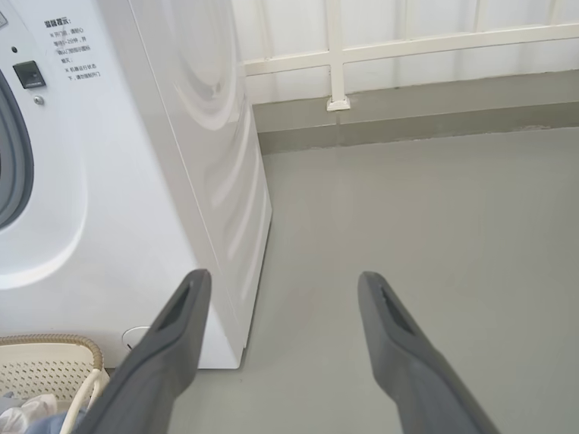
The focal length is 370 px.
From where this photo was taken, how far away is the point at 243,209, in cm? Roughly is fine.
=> About 61 cm
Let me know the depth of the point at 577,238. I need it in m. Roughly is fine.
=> About 0.67 m
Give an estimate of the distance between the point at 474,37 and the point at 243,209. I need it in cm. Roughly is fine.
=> About 83 cm
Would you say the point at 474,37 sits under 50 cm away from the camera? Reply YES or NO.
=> NO
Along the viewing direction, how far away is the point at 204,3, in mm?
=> About 468 mm
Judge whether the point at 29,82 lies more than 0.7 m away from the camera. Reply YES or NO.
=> NO
